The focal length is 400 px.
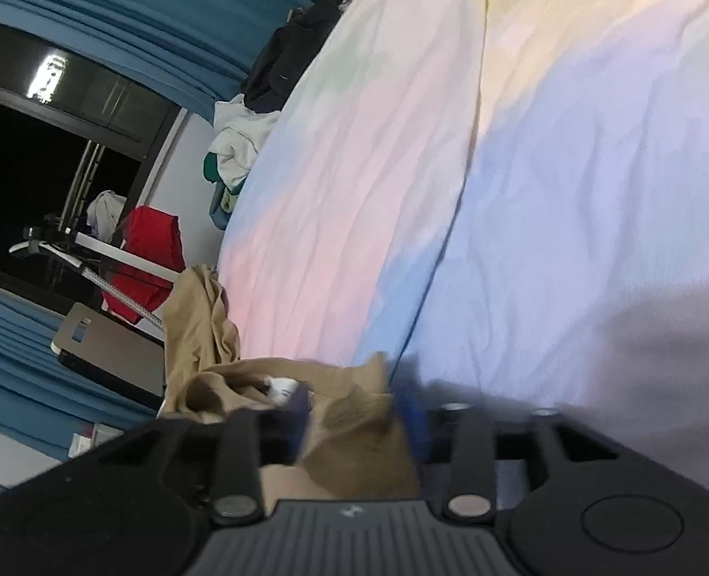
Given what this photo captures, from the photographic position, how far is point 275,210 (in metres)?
0.414

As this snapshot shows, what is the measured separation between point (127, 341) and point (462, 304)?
1237 mm

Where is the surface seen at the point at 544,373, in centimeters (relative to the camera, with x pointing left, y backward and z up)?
(-6.7, -12.9, -3.0)

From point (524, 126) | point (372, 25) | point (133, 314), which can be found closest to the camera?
point (524, 126)

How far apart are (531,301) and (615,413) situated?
2.24 inches

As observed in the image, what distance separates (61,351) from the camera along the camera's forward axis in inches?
32.56

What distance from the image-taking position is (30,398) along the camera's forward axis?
1.530 metres

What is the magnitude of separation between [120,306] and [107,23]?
1.062 meters

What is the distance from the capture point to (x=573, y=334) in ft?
0.411

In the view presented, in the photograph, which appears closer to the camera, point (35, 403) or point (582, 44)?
point (582, 44)

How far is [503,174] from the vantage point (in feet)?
0.592

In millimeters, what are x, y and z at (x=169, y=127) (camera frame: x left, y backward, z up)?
(740, -1395, 649)

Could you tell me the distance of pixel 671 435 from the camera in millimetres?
82

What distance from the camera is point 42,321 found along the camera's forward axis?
1509 mm

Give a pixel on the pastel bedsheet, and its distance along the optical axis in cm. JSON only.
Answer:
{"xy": [563, 178], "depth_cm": 15.0}

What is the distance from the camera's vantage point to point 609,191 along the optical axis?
128 millimetres

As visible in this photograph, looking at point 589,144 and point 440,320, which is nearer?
point 589,144

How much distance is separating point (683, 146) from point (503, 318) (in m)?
0.102

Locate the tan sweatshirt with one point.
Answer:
(353, 436)
